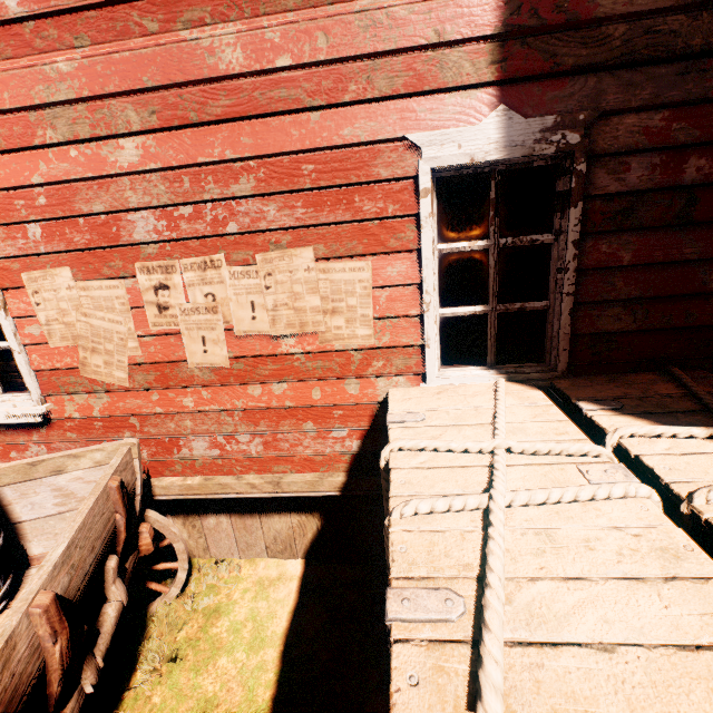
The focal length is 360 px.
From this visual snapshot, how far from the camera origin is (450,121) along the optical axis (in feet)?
6.77

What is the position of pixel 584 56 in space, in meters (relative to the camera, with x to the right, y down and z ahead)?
(1.23, -1.62, 1.92)

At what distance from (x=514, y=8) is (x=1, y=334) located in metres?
4.53

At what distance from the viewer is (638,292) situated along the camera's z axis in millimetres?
2271

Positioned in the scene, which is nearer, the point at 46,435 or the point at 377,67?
the point at 377,67

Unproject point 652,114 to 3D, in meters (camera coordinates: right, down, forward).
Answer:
(1.65, -1.35, 1.99)

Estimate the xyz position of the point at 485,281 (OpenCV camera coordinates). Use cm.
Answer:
(111, -65, 309)

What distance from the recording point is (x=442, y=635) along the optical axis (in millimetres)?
949

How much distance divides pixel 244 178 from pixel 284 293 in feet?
2.46

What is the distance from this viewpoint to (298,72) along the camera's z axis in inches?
81.1

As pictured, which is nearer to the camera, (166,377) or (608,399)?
(608,399)

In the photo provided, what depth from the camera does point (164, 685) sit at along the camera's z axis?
246cm

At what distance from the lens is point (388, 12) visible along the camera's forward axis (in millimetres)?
1926

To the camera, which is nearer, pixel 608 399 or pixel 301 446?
pixel 608 399

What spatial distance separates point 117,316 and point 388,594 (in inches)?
102

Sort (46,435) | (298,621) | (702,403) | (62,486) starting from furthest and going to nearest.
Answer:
(46,435) > (298,621) > (62,486) > (702,403)

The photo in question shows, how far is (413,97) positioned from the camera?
2.05m

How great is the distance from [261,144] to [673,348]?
2965mm

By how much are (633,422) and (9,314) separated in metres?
4.16

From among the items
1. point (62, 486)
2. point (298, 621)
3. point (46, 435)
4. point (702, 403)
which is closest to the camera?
point (702, 403)

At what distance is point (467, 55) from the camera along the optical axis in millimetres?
1968

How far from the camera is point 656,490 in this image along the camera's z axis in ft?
4.84

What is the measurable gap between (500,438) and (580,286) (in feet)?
4.23
